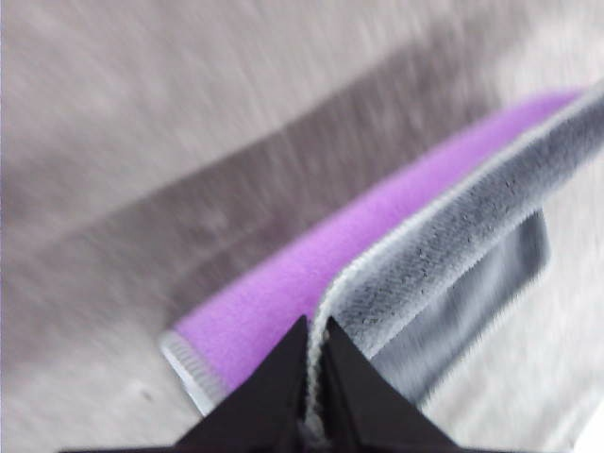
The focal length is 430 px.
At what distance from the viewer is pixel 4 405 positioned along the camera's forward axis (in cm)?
13.4

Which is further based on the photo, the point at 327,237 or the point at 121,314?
the point at 327,237

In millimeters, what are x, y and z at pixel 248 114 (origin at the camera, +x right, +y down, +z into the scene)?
(-27, -47, 180)

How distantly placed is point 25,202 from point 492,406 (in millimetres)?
276

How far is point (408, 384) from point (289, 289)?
4.03 inches

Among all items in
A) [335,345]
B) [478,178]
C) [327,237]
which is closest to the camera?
[335,345]

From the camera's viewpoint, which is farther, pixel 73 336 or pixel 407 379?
pixel 407 379

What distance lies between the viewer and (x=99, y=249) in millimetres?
149

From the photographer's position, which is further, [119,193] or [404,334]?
[404,334]

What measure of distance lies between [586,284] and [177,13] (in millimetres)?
343

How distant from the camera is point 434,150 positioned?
9.56 inches

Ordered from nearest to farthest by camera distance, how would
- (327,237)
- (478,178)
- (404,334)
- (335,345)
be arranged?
(335,345) → (478,178) → (327,237) → (404,334)

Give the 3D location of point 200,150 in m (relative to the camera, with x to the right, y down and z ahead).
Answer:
(-0.045, -0.030, 0.168)

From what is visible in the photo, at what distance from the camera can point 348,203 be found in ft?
0.69

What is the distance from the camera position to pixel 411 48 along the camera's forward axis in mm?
233

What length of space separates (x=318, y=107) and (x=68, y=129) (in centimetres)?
10.3

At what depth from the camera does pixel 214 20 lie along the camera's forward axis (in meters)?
0.17

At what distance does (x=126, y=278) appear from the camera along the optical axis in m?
0.15

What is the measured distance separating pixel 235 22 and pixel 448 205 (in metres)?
0.11

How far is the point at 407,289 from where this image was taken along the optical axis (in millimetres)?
151

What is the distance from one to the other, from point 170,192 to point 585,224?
31.8 centimetres

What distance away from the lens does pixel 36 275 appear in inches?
5.47

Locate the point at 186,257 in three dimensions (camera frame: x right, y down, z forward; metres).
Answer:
(-0.049, 0.012, 0.165)
